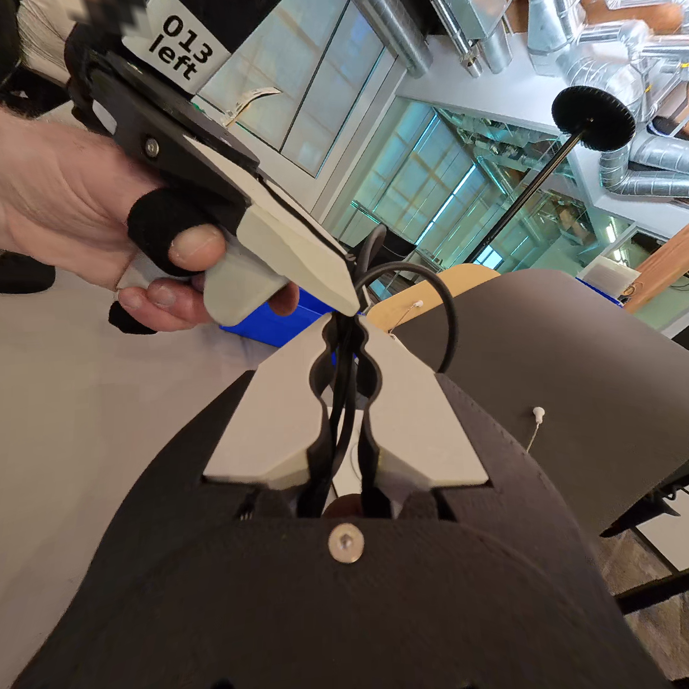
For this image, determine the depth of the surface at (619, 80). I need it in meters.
2.147 m

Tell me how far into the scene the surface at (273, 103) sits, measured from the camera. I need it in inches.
165.3 in

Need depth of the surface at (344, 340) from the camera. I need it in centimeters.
13.3 cm

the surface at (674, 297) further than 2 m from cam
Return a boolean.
True

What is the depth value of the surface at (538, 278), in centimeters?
47.1 cm

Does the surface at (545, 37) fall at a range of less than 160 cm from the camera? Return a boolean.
False

